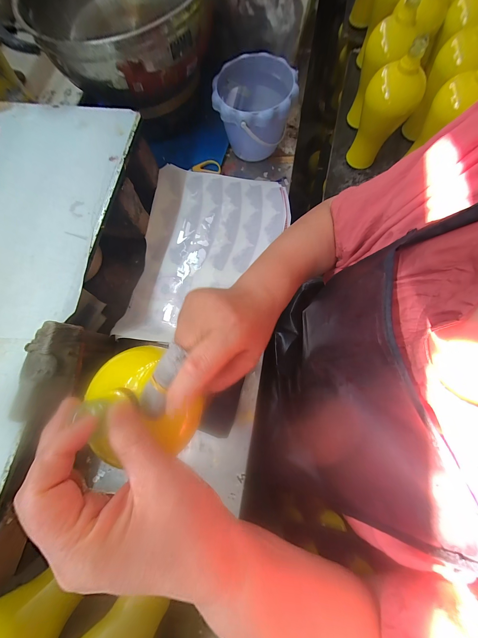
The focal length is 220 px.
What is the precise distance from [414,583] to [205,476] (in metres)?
0.27

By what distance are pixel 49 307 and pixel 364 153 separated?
697 millimetres

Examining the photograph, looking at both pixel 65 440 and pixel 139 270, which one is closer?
pixel 65 440

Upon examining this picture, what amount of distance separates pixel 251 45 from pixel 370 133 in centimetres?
39.6

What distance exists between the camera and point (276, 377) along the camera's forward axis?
0.45 meters

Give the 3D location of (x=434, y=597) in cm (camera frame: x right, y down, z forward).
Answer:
(14.0, 20.0, 15.9)

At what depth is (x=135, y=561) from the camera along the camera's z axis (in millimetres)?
113

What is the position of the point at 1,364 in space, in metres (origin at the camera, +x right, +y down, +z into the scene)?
(-0.319, 0.061, 0.298)

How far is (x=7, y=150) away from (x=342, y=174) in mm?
693

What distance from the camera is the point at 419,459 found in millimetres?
167

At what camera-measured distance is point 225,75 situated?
42.6 centimetres

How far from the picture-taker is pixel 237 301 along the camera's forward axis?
18.1cm

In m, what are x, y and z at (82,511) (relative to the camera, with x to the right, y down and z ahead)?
(-0.082, 0.101, 0.116)

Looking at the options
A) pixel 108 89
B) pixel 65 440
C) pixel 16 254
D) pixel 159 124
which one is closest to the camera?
pixel 65 440

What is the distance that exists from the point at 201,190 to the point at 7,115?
0.35 meters

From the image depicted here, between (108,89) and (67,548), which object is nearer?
(67,548)

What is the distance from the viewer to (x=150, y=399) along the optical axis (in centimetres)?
16.0

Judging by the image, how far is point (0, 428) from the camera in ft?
0.92

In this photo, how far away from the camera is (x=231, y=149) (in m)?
0.51

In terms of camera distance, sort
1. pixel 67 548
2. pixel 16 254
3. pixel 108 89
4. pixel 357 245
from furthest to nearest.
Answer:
pixel 108 89 > pixel 16 254 > pixel 357 245 > pixel 67 548

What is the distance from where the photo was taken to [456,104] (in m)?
0.42

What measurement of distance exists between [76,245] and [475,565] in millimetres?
497
